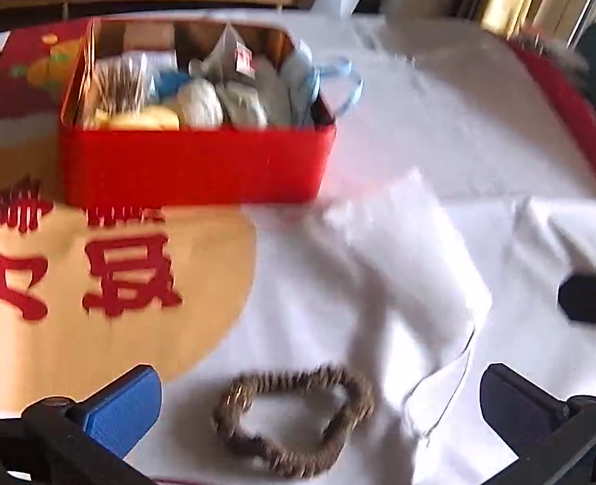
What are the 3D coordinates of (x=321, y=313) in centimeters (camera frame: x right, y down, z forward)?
(1.4, 4.1, 29.3)

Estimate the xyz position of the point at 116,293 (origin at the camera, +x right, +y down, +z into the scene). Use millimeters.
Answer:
(-103, 28, 271)

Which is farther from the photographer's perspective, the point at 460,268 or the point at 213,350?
the point at 460,268

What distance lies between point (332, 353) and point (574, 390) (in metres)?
0.168

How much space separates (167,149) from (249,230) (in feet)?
0.245

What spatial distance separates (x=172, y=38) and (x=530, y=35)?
0.512 metres

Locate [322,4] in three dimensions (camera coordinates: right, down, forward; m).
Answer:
(0.082, -0.884, 1.714)

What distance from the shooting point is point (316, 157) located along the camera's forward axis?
12.94 inches

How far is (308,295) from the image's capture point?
0.299 metres

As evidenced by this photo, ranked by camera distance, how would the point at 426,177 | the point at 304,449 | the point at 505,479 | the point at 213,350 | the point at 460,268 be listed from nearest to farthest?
1. the point at 505,479
2. the point at 304,449
3. the point at 213,350
4. the point at 460,268
5. the point at 426,177

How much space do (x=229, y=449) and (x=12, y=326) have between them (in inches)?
5.22

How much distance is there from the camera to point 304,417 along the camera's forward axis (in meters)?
0.241

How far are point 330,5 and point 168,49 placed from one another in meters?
1.496

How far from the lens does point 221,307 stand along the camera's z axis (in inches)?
11.05

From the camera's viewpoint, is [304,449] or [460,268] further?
[460,268]

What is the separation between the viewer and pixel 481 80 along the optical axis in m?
0.562

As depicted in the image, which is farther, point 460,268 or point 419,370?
point 460,268

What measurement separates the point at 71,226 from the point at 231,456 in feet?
0.575

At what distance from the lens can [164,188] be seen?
313 millimetres

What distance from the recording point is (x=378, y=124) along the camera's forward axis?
1.533 feet

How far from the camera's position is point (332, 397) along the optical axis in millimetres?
251

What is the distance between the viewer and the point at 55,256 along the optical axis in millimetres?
276

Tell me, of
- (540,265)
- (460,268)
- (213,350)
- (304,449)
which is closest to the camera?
(304,449)
